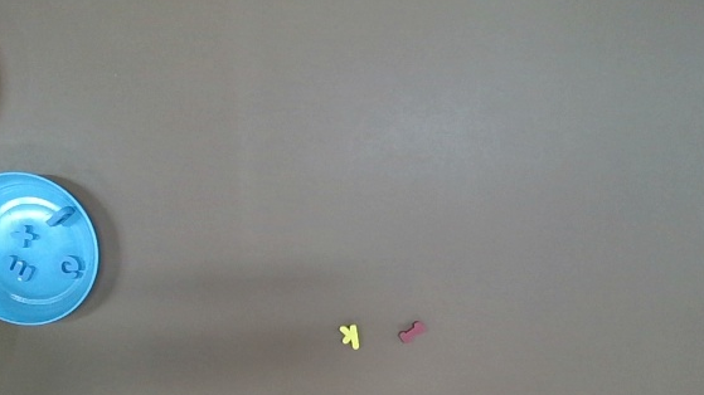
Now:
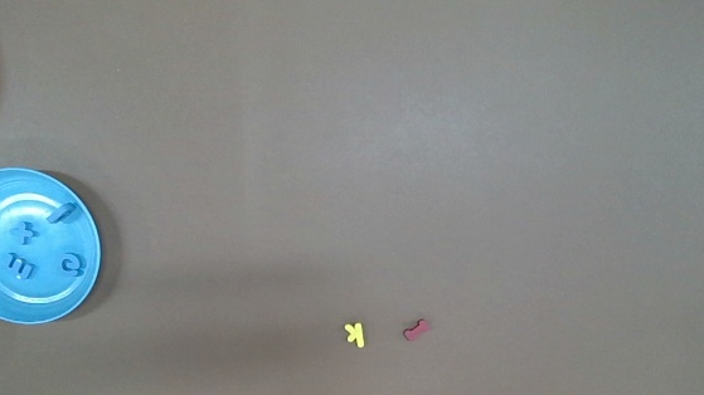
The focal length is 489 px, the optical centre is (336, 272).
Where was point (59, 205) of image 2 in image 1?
[59, 208]
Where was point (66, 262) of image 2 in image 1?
[65, 264]
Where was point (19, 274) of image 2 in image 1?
[20, 276]
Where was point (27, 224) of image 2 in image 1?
[27, 227]
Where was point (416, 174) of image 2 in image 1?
[410, 176]
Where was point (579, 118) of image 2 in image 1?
[574, 119]
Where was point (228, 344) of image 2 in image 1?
[224, 345]
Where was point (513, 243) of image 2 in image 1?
[508, 245]
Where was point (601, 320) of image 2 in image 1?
[598, 322]
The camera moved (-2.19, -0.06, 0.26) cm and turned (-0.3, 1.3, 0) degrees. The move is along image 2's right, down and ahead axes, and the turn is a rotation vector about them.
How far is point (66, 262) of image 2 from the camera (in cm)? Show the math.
In image 1: (65, 264)
Lens distortion: small
Without the rotation = (65, 264) rotated by (0.3, -1.3, 0) degrees = (50, 261)
Parallax in x = 50 - 66 = -16 px
Pixels from centre = 50 - 336 = -286 px
Depth = (focal length * move right - pixels from centre * move ahead) / parallax = (489 * (-2.19) - (-286) * 0.26) / (-16) = (-1070.91 - (-74.36)) / (-16) = -996.55 / (-16) = 62.3 cm
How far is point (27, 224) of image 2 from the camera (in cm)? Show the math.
In image 1: (27, 227)
Lens distortion: small
Without the rotation = (27, 227) rotated by (0.3, -1.3, 0) degrees = (11, 224)
Parallax in x = 11 - 27 = -16 px
Pixels from centre = 11 - 336 = -325 px
Depth = (focal length * move right - pixels from centre * move ahead) / parallax = (489 * (-2.19) - (-325) * 0.26) / (-16) = (-1070.91 - (-84.5)) / (-16) = -986.41 / (-16) = 61.7 cm
